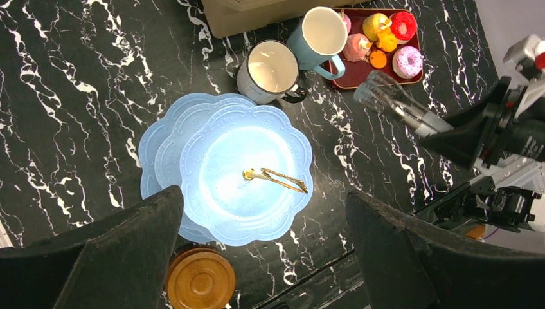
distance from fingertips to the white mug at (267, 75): 32.6 cm
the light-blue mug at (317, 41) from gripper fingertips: 37.9 cm
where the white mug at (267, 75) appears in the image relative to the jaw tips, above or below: above
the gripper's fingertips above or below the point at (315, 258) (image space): above
